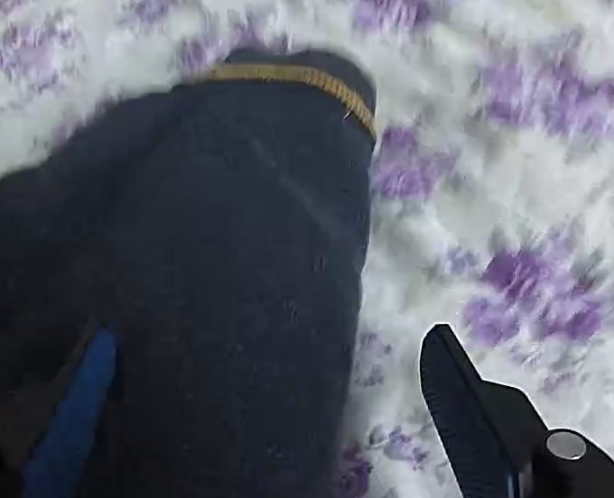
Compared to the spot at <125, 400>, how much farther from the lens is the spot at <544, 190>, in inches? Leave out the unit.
2.6

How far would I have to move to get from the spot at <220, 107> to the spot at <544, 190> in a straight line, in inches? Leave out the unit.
4.6

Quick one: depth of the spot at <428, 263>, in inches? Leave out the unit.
7.0

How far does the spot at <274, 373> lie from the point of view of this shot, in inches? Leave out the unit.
5.0

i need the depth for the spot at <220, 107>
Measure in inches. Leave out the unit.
7.2

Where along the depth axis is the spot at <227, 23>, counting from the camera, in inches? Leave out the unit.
11.4

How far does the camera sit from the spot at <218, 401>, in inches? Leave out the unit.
4.7

